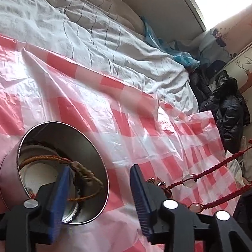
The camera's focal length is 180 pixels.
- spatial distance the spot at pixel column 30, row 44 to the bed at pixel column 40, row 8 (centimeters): 20
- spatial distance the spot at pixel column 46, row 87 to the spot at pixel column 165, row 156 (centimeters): 29
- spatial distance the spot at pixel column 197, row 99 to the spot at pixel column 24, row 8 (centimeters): 100
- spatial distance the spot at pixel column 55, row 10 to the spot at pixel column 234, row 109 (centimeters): 100
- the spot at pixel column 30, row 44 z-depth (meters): 0.24
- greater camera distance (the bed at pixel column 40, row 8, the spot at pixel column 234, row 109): spot at pixel column 234, row 109
